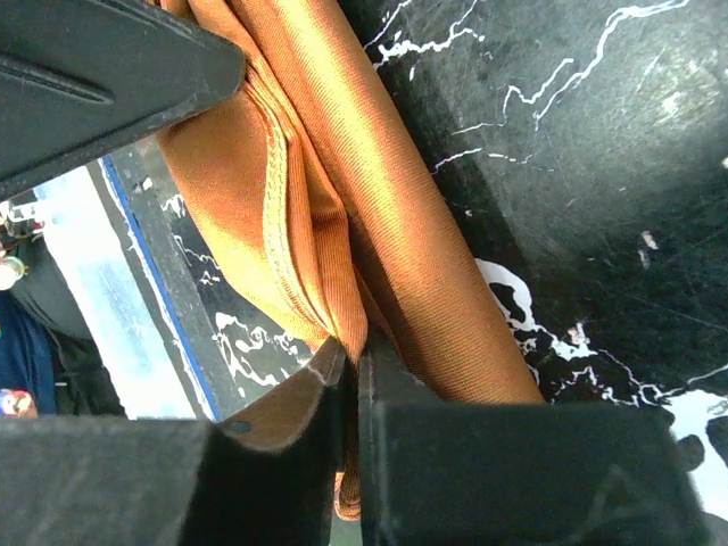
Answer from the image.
1. Camera distance of the spot at pixel x=478, y=224?
0.110m
2. Find the distance between the spot at pixel x=52, y=372 and the camera.
0.978m
3. What's the extra depth of the spot at pixel x=23, y=280 beyond the spot at pixel x=232, y=391?
0.574m
4. The spot at pixel x=271, y=395 — depth?
0.091m
5. How far away from the viewer does the spot at pixel x=511, y=330 sit?
0.114m
